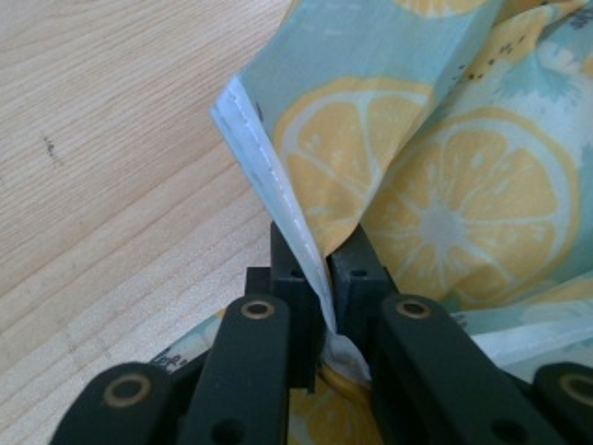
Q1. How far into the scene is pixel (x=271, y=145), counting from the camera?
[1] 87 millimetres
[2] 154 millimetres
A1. [1] 87 millimetres

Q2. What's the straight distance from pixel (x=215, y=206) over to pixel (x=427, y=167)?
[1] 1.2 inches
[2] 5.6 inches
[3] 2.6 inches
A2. [3] 2.6 inches

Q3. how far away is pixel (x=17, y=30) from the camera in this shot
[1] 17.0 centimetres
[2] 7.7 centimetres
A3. [1] 17.0 centimetres

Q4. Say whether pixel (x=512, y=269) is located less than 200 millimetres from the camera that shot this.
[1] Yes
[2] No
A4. [1] Yes

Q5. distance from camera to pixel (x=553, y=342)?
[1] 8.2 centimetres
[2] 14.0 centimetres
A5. [1] 8.2 centimetres

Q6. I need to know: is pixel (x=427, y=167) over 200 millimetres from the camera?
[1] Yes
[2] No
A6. [2] No

